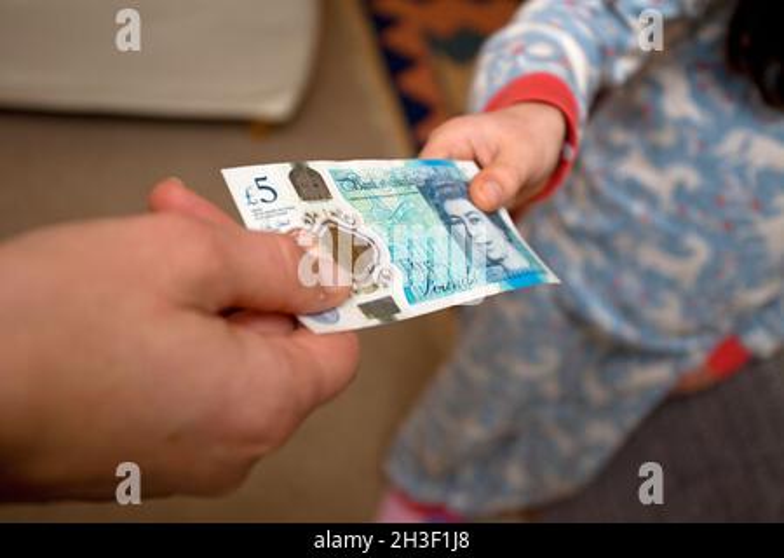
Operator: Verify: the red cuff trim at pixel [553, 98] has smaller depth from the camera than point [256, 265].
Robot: No
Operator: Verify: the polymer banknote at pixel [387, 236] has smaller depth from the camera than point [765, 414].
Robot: Yes
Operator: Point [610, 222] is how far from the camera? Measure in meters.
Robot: Looks like 0.514 m.
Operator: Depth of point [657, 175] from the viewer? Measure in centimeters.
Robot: Point [657, 175] sits about 49.6 cm away.
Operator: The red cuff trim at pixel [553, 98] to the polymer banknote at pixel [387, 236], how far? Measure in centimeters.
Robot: 9.8 cm or so.
